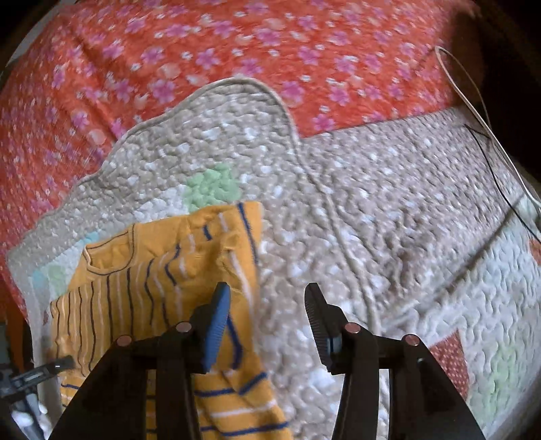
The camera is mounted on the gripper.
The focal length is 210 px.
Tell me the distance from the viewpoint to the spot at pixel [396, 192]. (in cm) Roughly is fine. 21 cm
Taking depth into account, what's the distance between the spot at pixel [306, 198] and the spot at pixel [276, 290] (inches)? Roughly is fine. 4 in
